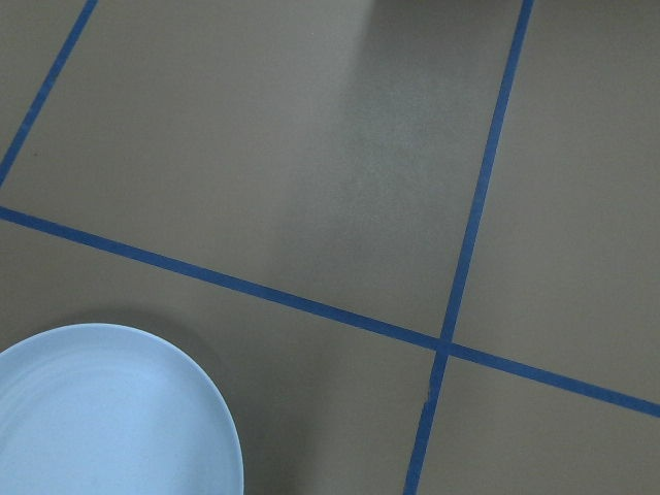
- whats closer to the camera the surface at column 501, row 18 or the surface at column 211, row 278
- The surface at column 211, row 278 is closer to the camera.
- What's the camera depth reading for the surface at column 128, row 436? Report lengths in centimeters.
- It's roughly 35.9cm from the lens.
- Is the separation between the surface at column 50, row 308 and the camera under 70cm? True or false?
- true
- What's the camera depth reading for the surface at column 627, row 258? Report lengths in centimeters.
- I'd say 40.8cm.
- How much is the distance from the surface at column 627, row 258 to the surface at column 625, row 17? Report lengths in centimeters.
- Around 24.5cm.
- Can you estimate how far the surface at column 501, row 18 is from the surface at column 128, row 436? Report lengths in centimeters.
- I'd say 49.5cm.
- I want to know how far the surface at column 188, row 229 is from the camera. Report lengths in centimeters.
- About 40.2cm.
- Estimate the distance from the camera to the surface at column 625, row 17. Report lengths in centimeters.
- 46.5cm from the camera.
